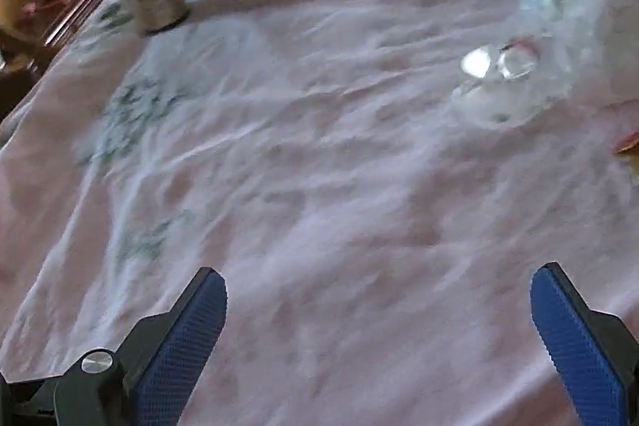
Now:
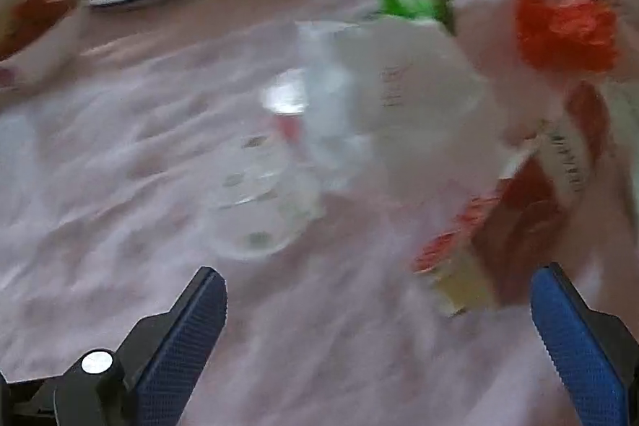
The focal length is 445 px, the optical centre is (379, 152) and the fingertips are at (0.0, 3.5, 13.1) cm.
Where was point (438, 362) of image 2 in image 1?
[634, 212]
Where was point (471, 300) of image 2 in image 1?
out of view
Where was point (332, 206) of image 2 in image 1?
[555, 105]
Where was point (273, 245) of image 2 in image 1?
[513, 122]
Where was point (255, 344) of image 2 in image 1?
[501, 187]
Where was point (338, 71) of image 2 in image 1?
out of view
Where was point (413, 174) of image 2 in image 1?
[623, 81]
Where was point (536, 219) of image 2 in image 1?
out of view
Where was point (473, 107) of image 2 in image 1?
out of view
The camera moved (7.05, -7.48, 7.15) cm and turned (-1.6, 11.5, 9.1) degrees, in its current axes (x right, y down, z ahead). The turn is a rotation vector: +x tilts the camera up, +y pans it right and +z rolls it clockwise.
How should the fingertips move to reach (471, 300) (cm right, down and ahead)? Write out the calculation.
In image 1: out of view, so can't triangulate
Depth ≈ 16.5 cm
Right of the camera ≈ 3.6 cm
Down from the camera ≈ 5.8 cm
Offset = (right, down, depth) − fingertips = (3.6, 5.8, 16.5) − (0.0, 3.5, 13.1) = (3.6, 2.3, 3.4) cm
Would the fingertips close on that exact spot? no
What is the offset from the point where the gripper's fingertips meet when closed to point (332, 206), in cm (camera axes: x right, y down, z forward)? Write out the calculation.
In image 1: (555, 105)
Lens distortion: small
Without the rotation = (555, 105) rotated by (1.6, -11.5, -9.1) degrees = (449, 76)
Disparity in y = 76 − 206 = -130 px
Pixels from centre = 76 − 152 = -76 px
Depth = (focal length × move down − pixels from centre × move ahead) ÷ disparity = (445 × (-7.48) − (-76) × 7.15) ÷ (-130) = (-3328.6 − (-543.4)) ÷ (-130) = -2785.2 ÷ (-130) = 21.4 cm
Right of the camera = (x − centre x) × depth ÷ focal length = (332 − 379) × 21.4 ÷ 445 = -2.3 cm
Down from the camera = (y − centre y) × depth ÷ focal length = (206 − 152) × 21.4 ÷ 445 = 2.6 cm
Offset = (right, down, depth) − fingertips = (-2.3, 2.6, 21.4) − (0.0, 3.5, 13.1) = (-2.3, -0.9, 8.3) cm
Would the fingertips close on that exact spot? no
